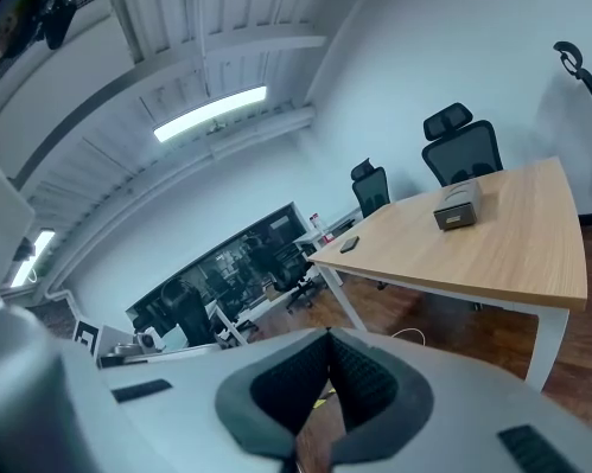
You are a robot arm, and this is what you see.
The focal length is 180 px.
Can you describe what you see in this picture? A tilted, wide-angle view of an office shows a wooden table with white legs, black mesh chairs, a dark wood-look floor and bright ceiling lights, with your gripper in the foreground.
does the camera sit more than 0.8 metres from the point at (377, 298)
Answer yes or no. yes
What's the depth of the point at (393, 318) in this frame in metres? roughly 1.17 metres
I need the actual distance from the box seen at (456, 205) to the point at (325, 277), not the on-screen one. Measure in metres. roughly 0.93 metres
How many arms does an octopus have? An octopus has eight arms.
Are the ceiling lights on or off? The ceiling lights are on.
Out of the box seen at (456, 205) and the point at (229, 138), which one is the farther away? the point at (229, 138)
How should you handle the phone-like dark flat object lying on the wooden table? Grip gently by its edges.
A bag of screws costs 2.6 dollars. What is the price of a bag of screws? A bag of screws costs 2.6 dollars.
